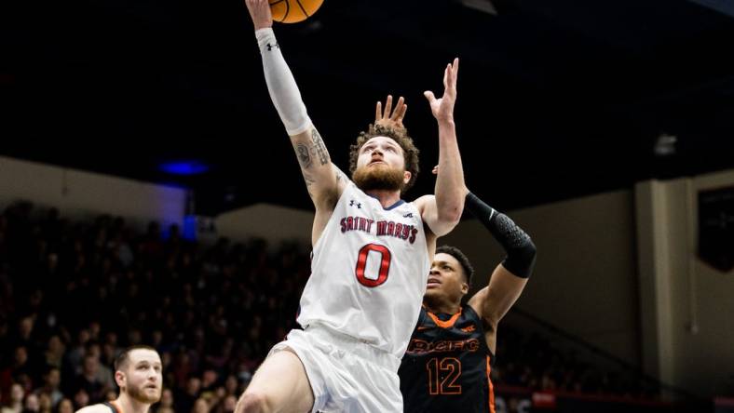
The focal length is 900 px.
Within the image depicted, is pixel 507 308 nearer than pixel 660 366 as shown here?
Yes

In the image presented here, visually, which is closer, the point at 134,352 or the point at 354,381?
the point at 354,381

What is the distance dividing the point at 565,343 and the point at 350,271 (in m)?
18.9

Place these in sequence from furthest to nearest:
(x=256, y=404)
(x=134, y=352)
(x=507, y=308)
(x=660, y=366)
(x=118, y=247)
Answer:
(x=660, y=366) > (x=118, y=247) > (x=134, y=352) > (x=507, y=308) > (x=256, y=404)

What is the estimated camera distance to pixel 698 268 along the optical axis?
770 inches

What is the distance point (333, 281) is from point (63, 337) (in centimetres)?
912

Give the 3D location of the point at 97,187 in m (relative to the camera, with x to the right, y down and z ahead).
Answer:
(-5.55, -0.39, 18.58)

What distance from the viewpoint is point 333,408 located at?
3945mm

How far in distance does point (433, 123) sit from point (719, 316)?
8.11 m

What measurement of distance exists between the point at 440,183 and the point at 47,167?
15.4 m

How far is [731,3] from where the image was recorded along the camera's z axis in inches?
447

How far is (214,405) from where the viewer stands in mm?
11453

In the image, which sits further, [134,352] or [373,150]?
[134,352]

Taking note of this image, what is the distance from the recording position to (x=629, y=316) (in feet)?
68.2

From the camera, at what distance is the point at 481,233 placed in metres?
23.5

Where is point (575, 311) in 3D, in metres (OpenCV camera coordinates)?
(5.06, 2.55, 21.94)

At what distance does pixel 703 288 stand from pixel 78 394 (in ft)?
45.9

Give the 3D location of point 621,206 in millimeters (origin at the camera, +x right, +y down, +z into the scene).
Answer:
(5971, -11, 21141)

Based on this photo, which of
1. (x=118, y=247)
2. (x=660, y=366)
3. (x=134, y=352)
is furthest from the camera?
(x=660, y=366)

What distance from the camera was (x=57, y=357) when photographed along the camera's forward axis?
38.7 ft

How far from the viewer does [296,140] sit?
4172 mm

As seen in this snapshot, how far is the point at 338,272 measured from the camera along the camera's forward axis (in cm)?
407

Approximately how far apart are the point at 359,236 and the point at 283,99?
712 millimetres
